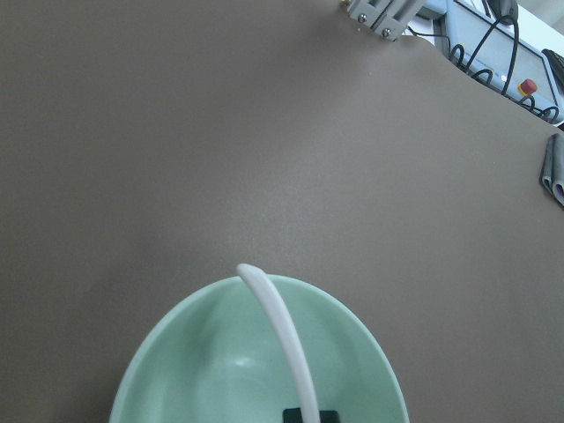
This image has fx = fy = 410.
Tell me if pixel (344, 383) is nearer to the camera than 0.4 meters.
(A) No
(B) Yes
B
which one closer to camera, pixel (429, 292) or pixel (373, 134)?
(A) pixel (429, 292)
(B) pixel (373, 134)
A
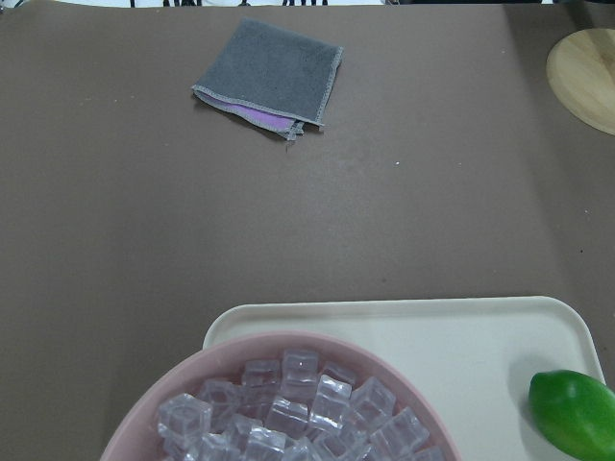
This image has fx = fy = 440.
Tell me if pixel (117, 156) is nearer to the camera than 0.69 meters.
(A) No
(B) Yes
B
which one closer to camera, pixel (166, 215) or pixel (514, 99)?
(A) pixel (514, 99)
(B) pixel (166, 215)
B
